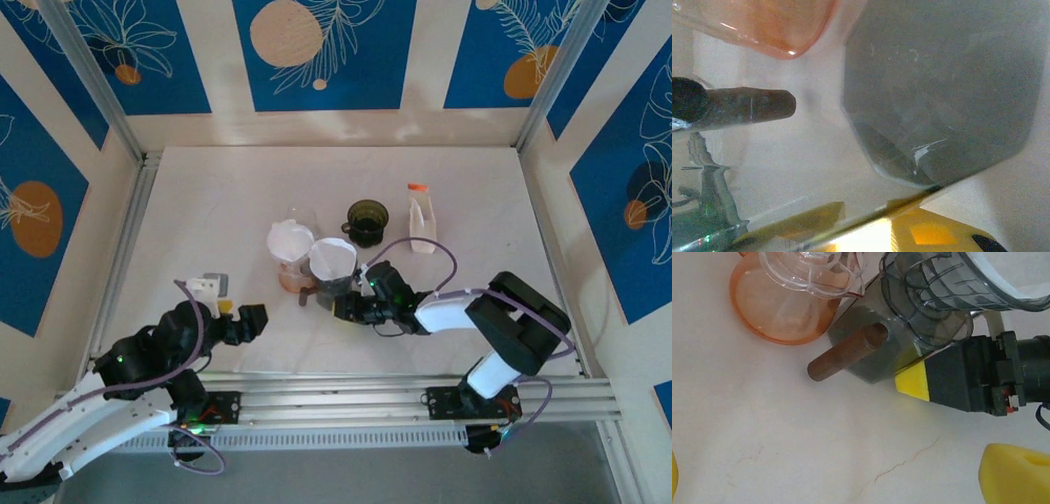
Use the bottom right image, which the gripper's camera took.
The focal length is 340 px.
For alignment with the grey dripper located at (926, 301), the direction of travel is right.
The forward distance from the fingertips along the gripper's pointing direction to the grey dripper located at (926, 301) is sixteen centimetres.
